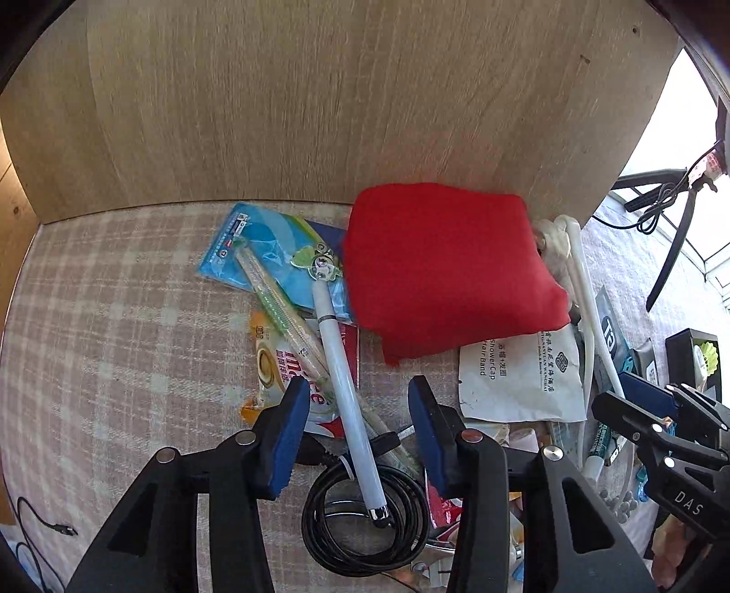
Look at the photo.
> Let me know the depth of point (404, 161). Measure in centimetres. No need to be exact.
15 cm
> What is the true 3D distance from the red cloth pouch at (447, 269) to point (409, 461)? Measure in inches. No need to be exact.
4 in
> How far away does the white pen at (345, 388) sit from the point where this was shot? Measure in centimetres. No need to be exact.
12 cm
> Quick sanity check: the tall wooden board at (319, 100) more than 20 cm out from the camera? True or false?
False
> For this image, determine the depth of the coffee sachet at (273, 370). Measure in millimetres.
128 mm
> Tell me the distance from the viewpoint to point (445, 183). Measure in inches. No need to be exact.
6 in
